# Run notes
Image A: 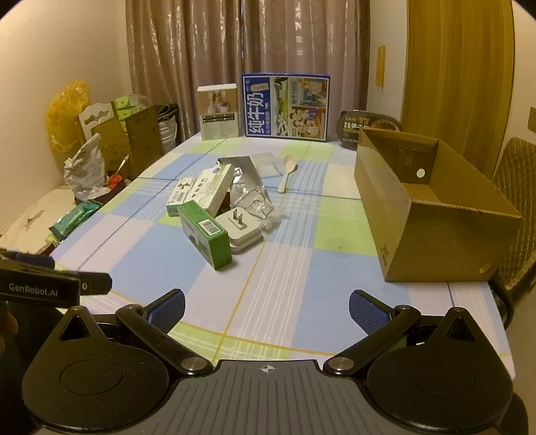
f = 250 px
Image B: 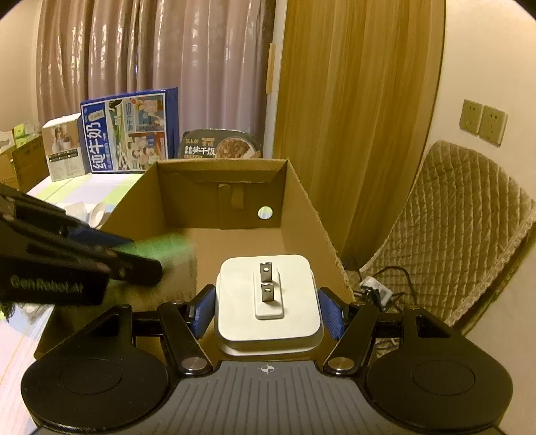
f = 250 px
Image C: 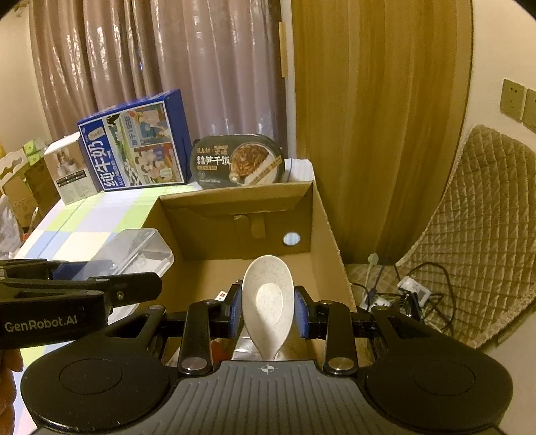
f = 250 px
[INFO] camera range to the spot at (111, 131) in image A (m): 1.099
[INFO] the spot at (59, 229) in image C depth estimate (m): 0.502
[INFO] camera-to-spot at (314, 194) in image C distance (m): 0.312
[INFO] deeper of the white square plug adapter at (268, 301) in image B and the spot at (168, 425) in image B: white square plug adapter at (268, 301) in image B
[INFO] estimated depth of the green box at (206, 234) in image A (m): 0.322
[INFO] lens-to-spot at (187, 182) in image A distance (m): 0.522
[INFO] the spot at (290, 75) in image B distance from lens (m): 0.574
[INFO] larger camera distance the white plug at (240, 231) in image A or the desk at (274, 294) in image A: white plug
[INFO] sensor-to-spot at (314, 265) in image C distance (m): 0.363
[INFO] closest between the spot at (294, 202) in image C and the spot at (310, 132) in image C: spot at (294, 202) in image C
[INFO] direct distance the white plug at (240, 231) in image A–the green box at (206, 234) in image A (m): 0.062
